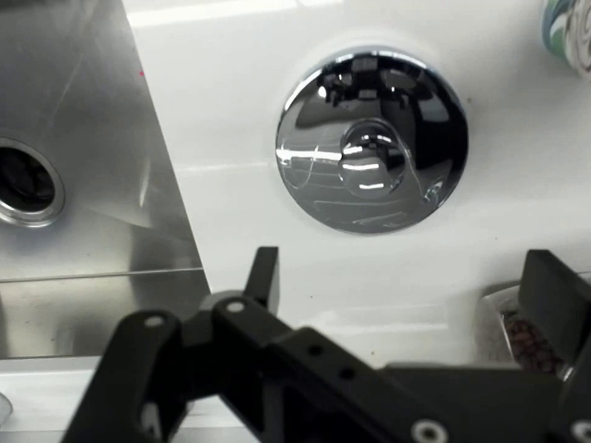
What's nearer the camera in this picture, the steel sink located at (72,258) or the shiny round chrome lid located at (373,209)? The shiny round chrome lid
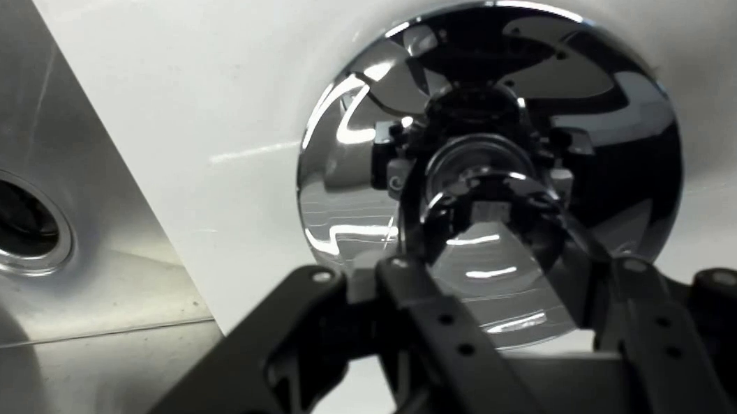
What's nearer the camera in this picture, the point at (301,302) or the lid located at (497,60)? The point at (301,302)
